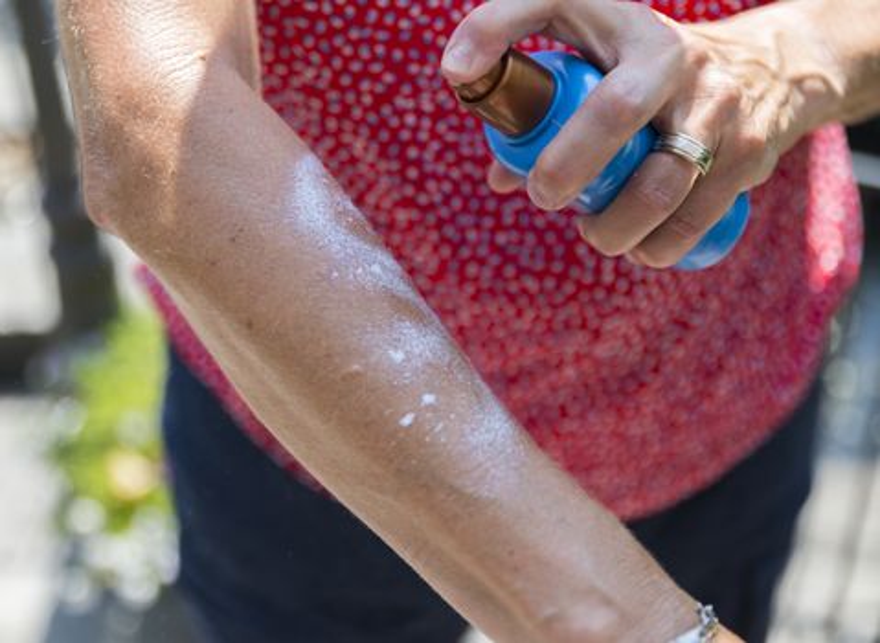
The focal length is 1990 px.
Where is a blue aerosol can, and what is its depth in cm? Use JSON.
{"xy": [544, 112], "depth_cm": 68.2}
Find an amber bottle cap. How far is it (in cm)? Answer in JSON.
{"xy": [511, 94], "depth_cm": 67.3}
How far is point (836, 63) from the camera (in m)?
0.81
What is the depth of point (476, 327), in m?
0.79
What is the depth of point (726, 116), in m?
0.72
